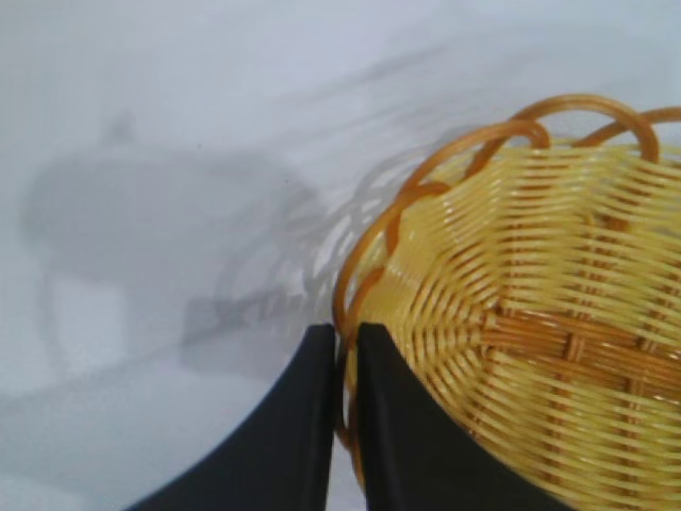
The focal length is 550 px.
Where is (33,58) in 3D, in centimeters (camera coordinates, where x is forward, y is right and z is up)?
(15.9, -9.0, 5.3)

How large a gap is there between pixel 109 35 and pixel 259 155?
55 millimetres

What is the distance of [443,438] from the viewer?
7.8 cm

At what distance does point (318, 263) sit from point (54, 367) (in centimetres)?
8.1

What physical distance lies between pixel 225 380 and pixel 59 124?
0.292ft

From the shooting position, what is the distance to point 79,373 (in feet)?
0.524

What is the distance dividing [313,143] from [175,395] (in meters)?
0.086

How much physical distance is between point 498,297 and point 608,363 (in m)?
0.037

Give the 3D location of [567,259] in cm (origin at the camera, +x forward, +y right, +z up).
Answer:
(16.2, 6.5, -0.5)

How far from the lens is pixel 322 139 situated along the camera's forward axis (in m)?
0.170

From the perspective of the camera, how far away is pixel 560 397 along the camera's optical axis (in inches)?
6.36

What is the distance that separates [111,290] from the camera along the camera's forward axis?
161mm

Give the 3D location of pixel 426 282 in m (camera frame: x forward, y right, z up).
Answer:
(0.160, 0.023, -0.012)

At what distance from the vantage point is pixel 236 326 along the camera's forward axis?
0.166 metres

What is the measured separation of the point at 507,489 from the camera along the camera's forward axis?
0.065 metres

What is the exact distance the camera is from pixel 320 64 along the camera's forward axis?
0.170 meters

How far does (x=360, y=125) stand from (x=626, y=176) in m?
0.079

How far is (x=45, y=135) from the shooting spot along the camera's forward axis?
15.9 centimetres
